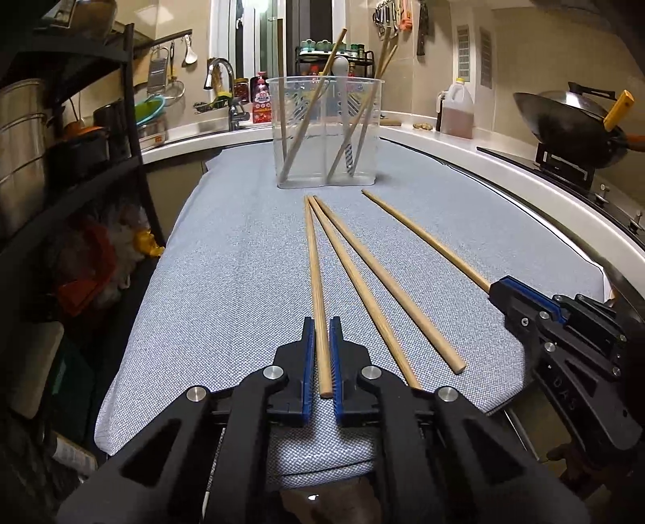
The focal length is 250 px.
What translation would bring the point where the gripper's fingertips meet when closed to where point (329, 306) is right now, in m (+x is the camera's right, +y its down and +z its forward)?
(0.004, -0.008, 0.017)

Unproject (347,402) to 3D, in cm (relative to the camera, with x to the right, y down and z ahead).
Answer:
(0.8, 4.4, 7.0)

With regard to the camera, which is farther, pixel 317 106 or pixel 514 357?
pixel 317 106

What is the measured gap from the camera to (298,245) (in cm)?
20.3

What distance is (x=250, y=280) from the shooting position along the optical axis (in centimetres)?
16.6

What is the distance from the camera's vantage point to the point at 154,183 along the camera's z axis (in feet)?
2.234

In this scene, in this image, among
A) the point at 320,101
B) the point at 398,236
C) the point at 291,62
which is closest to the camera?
the point at 398,236

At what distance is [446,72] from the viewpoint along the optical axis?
0.739 m

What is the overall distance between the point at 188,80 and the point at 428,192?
4.388 feet

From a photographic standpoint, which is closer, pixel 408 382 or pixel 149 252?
pixel 408 382

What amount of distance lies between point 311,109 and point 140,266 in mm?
794

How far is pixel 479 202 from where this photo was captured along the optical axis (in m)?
0.296

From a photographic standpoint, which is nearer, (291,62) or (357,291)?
(357,291)

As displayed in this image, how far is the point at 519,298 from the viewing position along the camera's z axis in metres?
0.120

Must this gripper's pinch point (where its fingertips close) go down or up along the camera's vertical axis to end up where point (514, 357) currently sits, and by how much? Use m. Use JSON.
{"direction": "down", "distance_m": 0.021}

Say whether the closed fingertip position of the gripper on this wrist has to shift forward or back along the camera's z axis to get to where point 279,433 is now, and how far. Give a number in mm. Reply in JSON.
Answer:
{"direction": "back", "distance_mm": 47}

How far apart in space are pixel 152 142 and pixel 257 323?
4.081 feet

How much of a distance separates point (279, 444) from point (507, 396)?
0.112m

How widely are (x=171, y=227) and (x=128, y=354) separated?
836 mm

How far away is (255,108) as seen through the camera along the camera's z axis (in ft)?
3.414

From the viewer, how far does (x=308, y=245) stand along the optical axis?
0.204 meters

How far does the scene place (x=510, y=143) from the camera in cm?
71.5

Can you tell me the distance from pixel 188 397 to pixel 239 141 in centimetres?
78.8

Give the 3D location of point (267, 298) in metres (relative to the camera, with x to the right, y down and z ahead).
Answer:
(-0.035, 0.023, 0.151)

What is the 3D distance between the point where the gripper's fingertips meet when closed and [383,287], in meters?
0.053

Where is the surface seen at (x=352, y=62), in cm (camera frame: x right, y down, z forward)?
(15.2, -103.6, 97.2)

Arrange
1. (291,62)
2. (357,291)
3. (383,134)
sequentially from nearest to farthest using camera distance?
(357,291)
(383,134)
(291,62)
